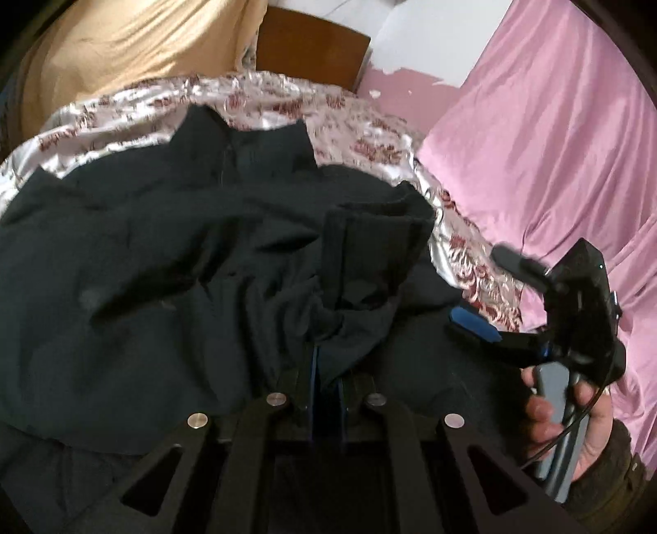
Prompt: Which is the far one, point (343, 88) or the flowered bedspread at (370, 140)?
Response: Point (343, 88)

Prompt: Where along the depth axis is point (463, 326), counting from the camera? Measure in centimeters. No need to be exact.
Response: 21 centimeters

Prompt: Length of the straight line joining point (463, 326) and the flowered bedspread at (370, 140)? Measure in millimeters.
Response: 687 millimeters

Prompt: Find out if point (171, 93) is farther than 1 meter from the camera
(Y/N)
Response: N

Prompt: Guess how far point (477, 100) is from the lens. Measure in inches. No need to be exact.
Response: 23 inches

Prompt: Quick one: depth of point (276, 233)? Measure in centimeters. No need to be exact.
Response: 20 centimeters

